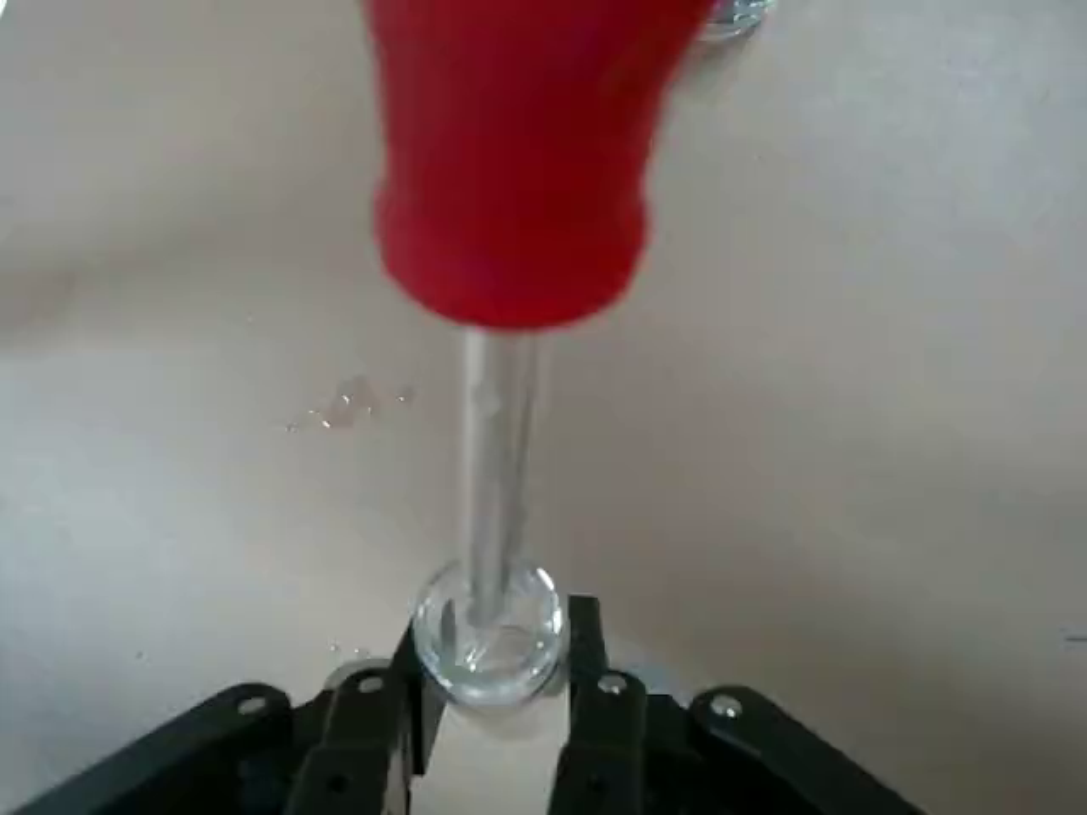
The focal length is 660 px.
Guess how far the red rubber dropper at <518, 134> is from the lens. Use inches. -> 2.8
